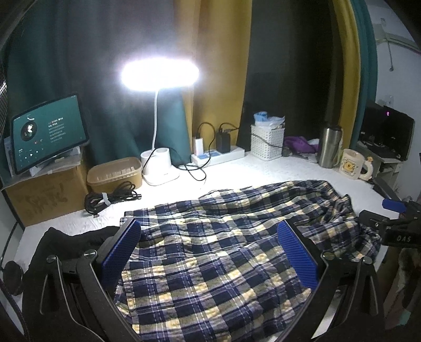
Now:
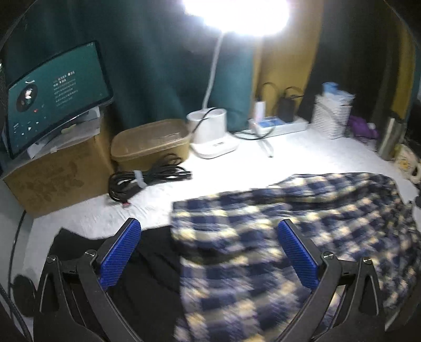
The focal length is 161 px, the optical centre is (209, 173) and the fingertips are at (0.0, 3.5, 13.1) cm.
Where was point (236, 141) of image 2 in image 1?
[179, 172]
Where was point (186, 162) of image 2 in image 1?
[139, 188]
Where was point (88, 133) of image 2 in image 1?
[72, 163]
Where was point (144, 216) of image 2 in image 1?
[107, 222]
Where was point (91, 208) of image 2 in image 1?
[72, 218]
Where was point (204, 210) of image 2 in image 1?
[144, 215]
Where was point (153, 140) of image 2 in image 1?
[116, 172]
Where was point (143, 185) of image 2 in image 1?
[108, 203]
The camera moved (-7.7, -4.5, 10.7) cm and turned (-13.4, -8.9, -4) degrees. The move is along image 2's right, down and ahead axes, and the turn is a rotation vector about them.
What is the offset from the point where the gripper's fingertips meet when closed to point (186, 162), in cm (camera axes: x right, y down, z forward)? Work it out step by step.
Match in image 1: (139, 188)
Lens distortion: too large to triangulate
Depth by eye ≈ 32.2 cm
Right of the camera = (x - centre x) · depth / focal length = (186 - 209) · 32.2 / 161 = -4.6 cm
Down from the camera = (y - centre y) · depth / focal length = (162 - 173) · 32.2 / 161 = -2.2 cm
Offset = (right, down, depth) - fingertips = (-4.6, -2.2, 32.2) - (0.0, 3.5, 13.1) = (-4.6, -5.7, 19.1) cm
If I closed now, would that point be between the fingertips? no
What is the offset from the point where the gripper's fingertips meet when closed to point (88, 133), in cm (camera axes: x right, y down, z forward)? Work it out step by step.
Match in image 1: (72, 163)
Lens distortion: too large to triangulate
Depth by eye ≈ 16.8 cm
Right of the camera ≈ -16.4 cm
Down from the camera ≈ -5.5 cm
Offset = (right, down, depth) - fingertips = (-16.4, -5.5, 16.8) - (0.0, 3.5, 13.1) = (-16.4, -9.0, 3.7) cm
If I closed now, would that point be between the fingertips? no
